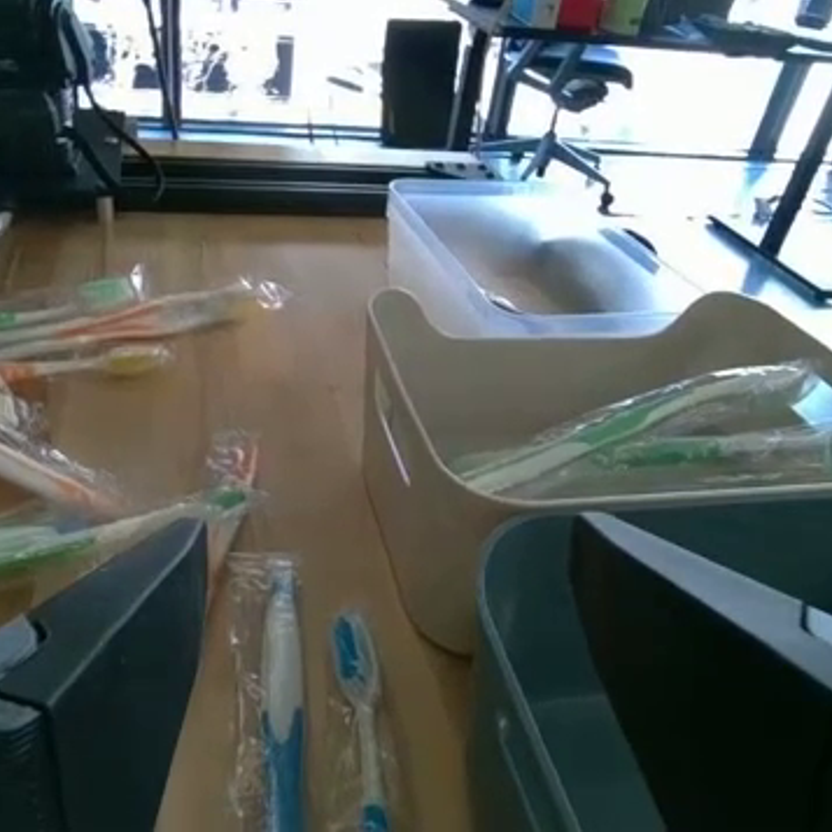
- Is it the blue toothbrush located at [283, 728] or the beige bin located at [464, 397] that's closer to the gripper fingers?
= blue toothbrush
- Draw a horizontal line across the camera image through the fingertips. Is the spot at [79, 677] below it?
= yes
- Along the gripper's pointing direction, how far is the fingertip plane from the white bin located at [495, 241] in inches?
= 17.0
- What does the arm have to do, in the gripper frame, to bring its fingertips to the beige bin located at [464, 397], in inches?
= 2.0 right / 2.5 down / 9.5 forward
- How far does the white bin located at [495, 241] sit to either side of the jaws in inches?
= 4.0 right
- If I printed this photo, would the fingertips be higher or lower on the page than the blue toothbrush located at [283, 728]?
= higher
